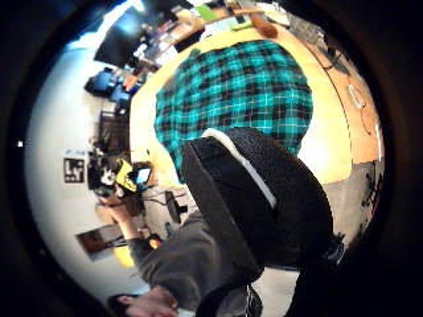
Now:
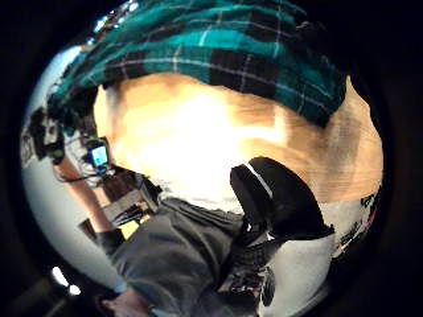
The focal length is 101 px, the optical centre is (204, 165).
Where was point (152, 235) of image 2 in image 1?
[185, 237]
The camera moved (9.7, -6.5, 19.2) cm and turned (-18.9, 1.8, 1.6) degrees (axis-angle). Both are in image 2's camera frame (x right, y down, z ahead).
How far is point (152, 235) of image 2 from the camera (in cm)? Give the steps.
Same point in image 1: (185, 237)
Lens distortion: too large to triangulate
Estimated depth ≈ 28.3 cm
